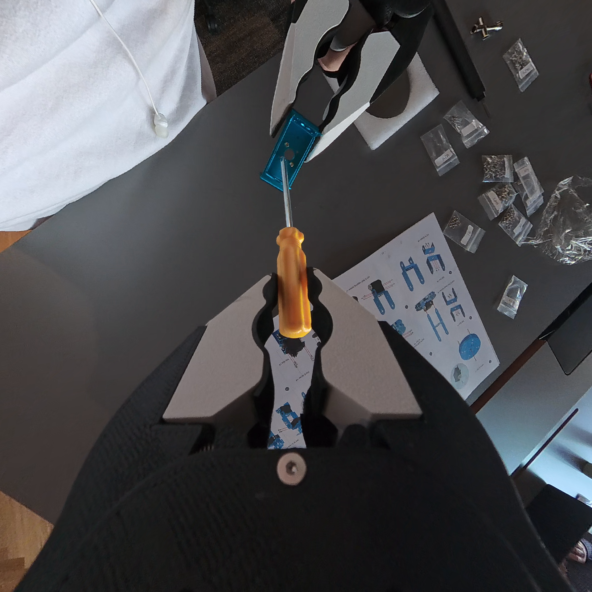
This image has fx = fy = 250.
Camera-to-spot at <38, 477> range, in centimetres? 28.3
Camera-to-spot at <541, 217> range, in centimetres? 40.8
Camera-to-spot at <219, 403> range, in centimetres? 6.7
